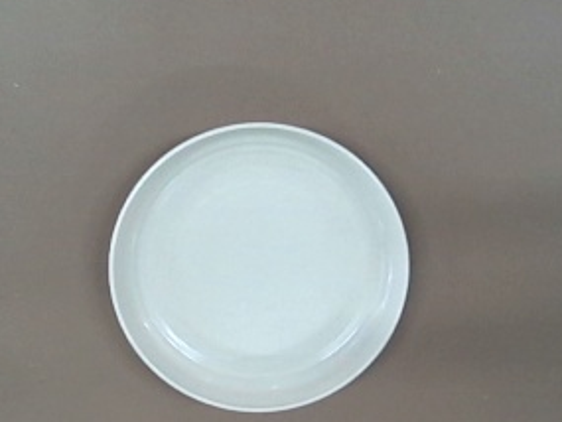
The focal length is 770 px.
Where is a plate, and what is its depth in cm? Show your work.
Position in the image: (257, 245)
Opposite edges: (154, 371), (362, 163)
Size in the image = sqrt((362 - 154)**2 + (371 - 163)**2) = 294 px
True size ~ 19.8 cm
Distance from the camera = focal length * true size / size in the image = 770 * 19.8 / 294 = 51.9 cm
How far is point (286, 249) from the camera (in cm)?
52.1
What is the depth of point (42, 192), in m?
0.508
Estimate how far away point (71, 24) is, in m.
0.478
